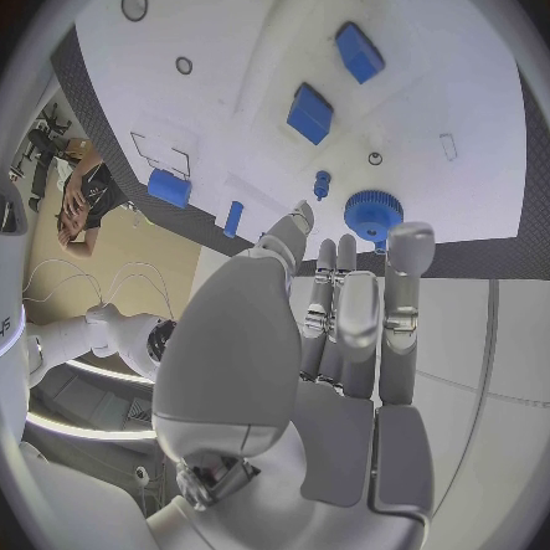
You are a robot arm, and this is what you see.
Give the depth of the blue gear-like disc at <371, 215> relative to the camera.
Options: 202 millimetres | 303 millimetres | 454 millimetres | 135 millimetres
135 millimetres
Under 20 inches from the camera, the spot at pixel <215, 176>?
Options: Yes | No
Yes
